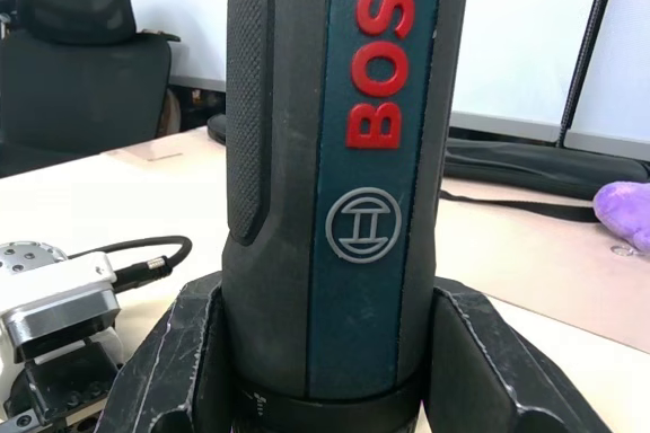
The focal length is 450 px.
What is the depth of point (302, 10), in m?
0.06
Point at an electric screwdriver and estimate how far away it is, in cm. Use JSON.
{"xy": [342, 53], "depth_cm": 6.0}
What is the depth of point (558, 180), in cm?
51.8
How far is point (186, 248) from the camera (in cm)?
24.8
